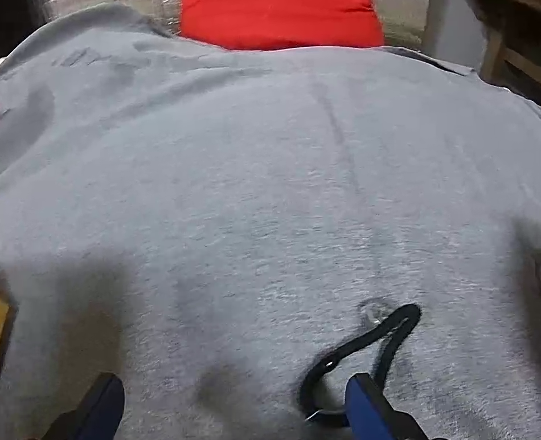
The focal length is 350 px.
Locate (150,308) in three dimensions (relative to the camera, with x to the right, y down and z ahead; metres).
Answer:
(-0.060, 0.043, 0.163)

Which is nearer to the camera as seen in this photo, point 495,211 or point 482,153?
point 495,211

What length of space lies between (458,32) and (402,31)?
0.644 ft

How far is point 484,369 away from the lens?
0.440 ft

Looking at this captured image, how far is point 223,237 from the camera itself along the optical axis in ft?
0.640

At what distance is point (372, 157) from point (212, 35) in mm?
472

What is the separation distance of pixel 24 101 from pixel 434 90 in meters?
0.500

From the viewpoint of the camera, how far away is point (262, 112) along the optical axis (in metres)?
0.314

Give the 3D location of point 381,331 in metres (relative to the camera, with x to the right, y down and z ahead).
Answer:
(0.052, 0.049, 0.149)

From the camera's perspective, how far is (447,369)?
135 millimetres

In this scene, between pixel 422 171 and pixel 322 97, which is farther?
pixel 322 97

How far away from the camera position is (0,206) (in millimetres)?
231

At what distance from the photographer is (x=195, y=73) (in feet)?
1.277

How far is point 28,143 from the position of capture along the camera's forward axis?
12.24 inches

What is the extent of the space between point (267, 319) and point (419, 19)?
0.932 m

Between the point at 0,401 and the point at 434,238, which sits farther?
the point at 434,238

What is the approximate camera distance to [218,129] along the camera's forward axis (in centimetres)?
29.1

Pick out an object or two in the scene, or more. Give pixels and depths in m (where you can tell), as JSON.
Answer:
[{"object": "grey cloth", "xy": [261, 168], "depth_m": 0.244}, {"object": "black cord necklace", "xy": [363, 350]}]
